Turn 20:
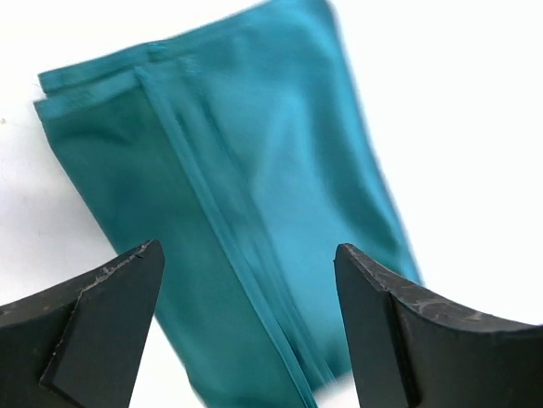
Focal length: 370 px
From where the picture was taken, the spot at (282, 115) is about 22.5 cm away.
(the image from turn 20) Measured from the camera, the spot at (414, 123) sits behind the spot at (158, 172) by 4.9 cm.
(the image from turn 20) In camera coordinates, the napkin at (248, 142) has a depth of 22.0 cm.
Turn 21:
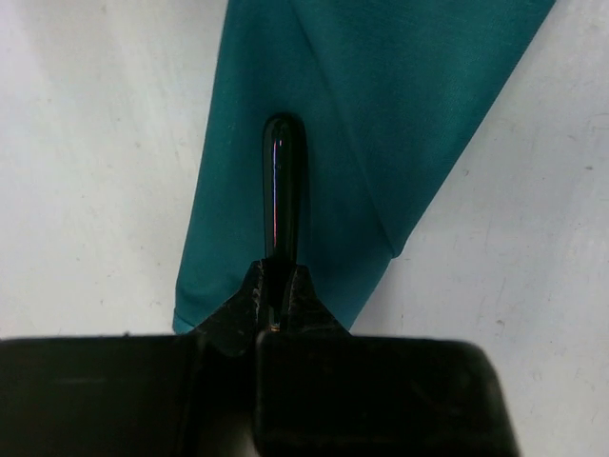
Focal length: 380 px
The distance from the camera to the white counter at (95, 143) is 19.1 cm.
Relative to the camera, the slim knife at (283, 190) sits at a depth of 13.9 cm.
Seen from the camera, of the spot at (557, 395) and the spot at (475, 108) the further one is the spot at (557, 395).
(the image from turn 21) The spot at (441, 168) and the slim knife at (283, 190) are 5.6 cm apart.
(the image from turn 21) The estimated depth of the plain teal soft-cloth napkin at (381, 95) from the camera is 11.7 cm.
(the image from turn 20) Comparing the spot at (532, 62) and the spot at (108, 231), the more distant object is the spot at (532, 62).
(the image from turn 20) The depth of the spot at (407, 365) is 7.6 cm.
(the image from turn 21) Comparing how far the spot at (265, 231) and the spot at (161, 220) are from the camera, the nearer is the spot at (265, 231).
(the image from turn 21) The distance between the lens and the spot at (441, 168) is 12.5 cm.
